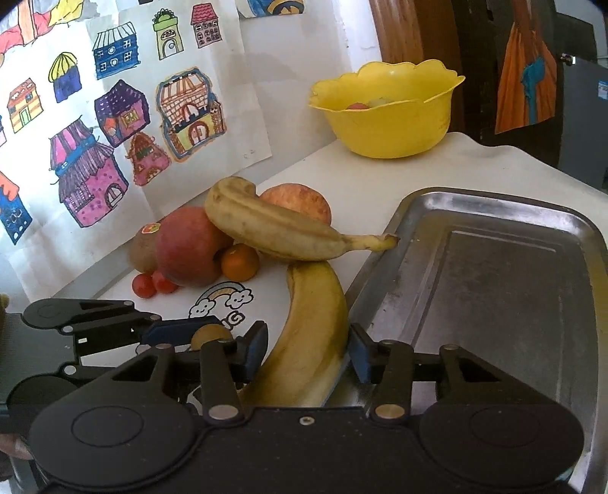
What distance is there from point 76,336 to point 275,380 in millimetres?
125

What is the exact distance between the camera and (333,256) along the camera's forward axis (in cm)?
15.9

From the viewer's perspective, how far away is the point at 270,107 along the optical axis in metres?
0.358

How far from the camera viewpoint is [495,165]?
29.4 centimetres

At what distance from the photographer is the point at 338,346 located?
4.84 inches

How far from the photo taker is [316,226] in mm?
158

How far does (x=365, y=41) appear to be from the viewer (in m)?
0.377

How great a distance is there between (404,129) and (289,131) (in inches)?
7.01

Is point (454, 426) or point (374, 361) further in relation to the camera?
point (374, 361)

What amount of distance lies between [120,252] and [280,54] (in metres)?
0.344

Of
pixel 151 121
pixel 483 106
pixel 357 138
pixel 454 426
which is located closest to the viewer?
pixel 454 426

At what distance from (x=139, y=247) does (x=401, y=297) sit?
0.245m

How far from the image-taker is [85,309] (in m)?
0.153

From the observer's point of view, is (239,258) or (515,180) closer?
(239,258)

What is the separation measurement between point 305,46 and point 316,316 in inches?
16.77

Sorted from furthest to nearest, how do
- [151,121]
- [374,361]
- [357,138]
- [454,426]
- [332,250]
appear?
[357,138]
[151,121]
[332,250]
[374,361]
[454,426]

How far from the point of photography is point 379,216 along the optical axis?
0.268 m

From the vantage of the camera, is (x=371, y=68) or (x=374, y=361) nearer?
(x=374, y=361)

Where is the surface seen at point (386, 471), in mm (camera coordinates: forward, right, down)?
(39, 14, 37)

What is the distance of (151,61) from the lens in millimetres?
222

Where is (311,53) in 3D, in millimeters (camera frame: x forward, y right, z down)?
(363, 7, -333)

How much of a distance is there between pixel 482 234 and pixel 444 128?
182 mm

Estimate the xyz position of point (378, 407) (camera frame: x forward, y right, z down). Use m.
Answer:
(0.058, 0.016, 0.033)
